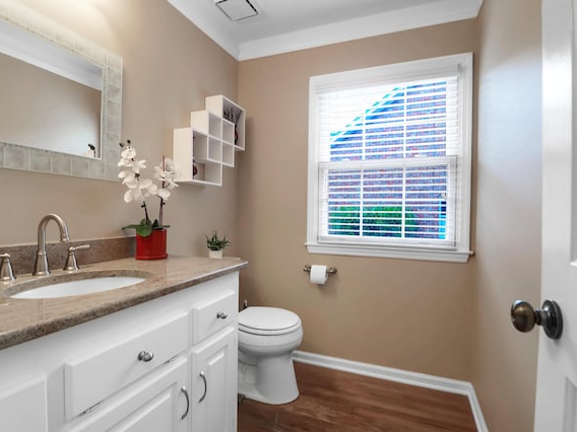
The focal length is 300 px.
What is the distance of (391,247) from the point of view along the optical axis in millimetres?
2053

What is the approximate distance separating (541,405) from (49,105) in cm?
177

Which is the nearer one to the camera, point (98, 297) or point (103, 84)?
point (98, 297)

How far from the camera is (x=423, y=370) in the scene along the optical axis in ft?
6.57

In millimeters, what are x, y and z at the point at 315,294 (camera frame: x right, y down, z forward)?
(203, 595, 2263)

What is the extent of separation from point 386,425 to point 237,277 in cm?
117

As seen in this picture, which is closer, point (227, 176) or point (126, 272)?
point (126, 272)

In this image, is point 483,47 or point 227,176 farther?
point 227,176

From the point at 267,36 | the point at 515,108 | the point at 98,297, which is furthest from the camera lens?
the point at 267,36

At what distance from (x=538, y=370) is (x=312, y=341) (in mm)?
1816

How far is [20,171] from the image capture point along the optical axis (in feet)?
3.69

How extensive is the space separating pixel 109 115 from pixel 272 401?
1.80m

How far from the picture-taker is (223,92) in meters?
2.31

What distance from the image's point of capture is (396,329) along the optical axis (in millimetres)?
2060

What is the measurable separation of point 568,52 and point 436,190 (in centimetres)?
159

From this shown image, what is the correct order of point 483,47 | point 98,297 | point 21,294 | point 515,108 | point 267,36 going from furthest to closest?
point 267,36 → point 483,47 → point 515,108 → point 21,294 → point 98,297

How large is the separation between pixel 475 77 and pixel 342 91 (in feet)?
2.76

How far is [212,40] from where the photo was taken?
7.13 ft

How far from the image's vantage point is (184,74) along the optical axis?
6.28 feet

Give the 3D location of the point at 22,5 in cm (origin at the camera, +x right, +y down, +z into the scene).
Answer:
(-100, -79, 113)

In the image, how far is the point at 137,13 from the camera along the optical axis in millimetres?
1598

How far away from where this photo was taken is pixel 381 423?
1639 millimetres

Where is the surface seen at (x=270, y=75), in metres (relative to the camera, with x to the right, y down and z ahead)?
(-0.14, -1.12, 2.39)
